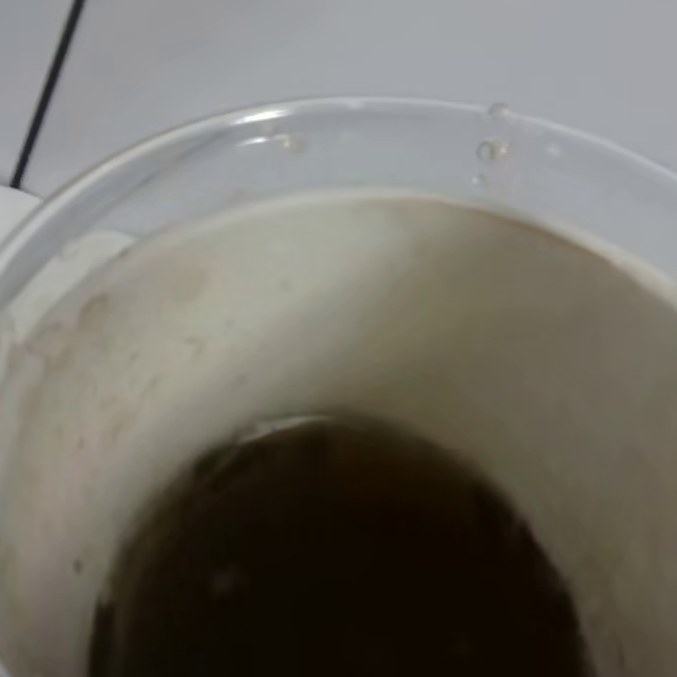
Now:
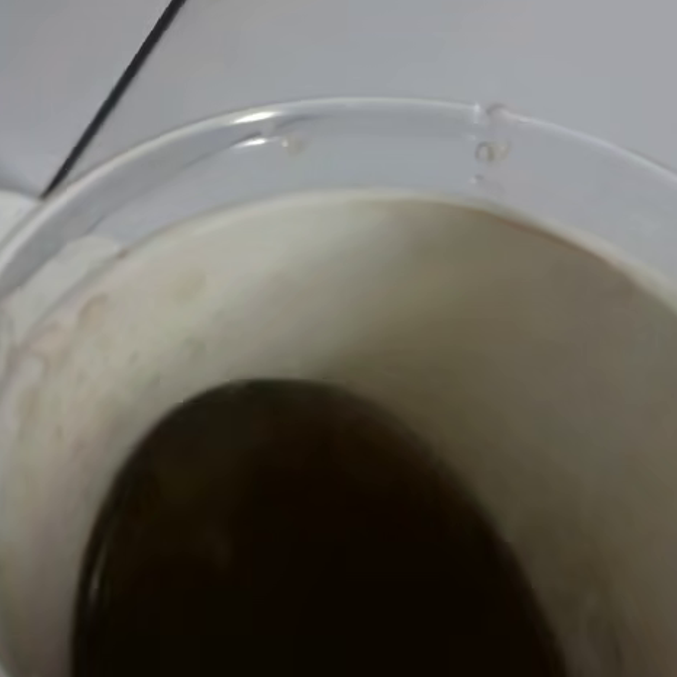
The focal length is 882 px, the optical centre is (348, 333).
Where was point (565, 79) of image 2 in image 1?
[509, 17]
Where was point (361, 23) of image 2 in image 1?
out of view
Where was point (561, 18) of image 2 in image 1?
out of view
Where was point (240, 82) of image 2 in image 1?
[193, 55]
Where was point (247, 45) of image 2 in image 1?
[195, 18]
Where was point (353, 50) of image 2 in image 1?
[297, 11]
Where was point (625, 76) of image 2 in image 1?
[568, 8]
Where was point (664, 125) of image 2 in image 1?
[614, 54]
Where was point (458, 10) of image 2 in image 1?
out of view
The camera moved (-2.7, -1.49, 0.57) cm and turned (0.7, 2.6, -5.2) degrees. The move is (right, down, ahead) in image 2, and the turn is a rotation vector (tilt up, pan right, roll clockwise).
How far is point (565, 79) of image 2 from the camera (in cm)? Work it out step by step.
In image 1: (509, 17)
Lens distortion: small
Corrected for the turn = (509, 17) rotated by (-0.7, -2.6, 5.2) degrees = (494, 45)
Parallax in x = 494 - 565 = -71 px
Pixels from centre = 494 - 348 = 146 px
Depth = (focal length * move right - pixels from centre * move ahead) / parallax = (882 * (-2.7) - 146 * 0.57) / (-71) = (-2381.4 - 83.22) / (-71) = -2464.62 / (-71) = 34.7 cm
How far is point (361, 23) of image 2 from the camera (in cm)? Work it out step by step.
In image 1: out of view, so can't triangulate
Estimated depth ≈ 34.5 cm
